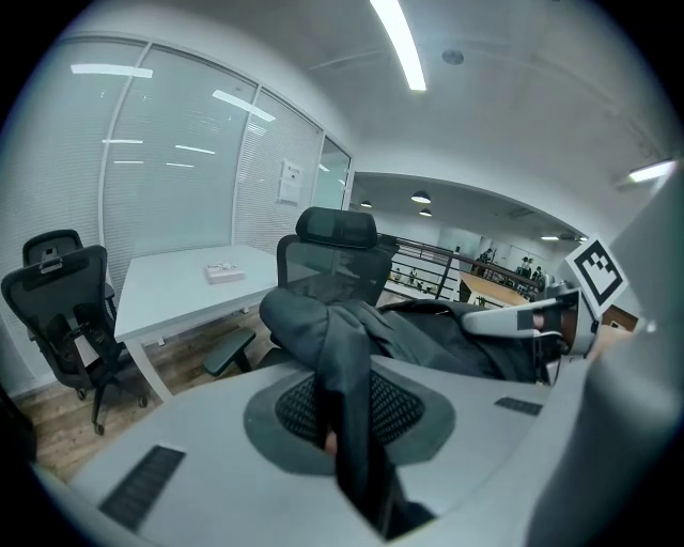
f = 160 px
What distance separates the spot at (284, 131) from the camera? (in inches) 53.8 in.
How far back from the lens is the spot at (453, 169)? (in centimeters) 196.0 cm.
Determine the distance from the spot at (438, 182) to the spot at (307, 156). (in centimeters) 208.9 cm.
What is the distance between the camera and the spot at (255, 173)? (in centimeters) 131.2 cm.
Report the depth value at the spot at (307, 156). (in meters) 1.762 m.
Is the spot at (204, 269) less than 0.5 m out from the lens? No.
